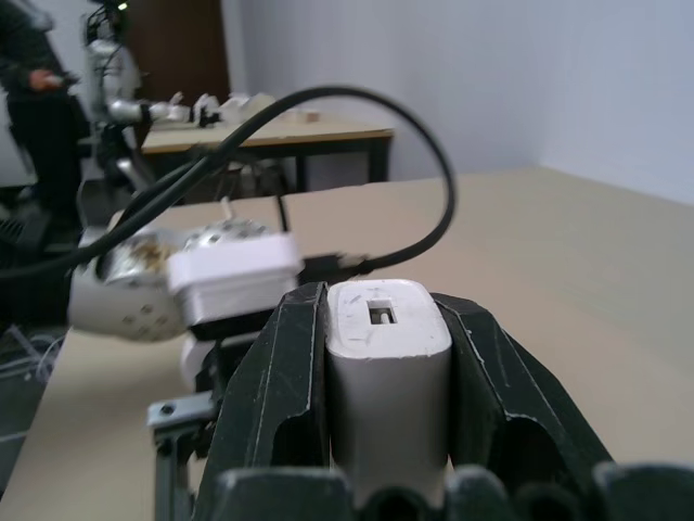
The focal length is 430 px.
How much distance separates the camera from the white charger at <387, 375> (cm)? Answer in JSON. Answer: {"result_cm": 7.1}
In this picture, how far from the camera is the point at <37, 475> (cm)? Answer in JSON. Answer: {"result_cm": 22.6}
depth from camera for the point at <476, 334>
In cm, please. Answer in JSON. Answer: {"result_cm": 7.3}
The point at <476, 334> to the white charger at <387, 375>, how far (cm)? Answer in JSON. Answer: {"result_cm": 1.7}
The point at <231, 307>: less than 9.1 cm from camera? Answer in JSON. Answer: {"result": false}
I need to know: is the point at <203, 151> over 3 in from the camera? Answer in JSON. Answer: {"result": true}
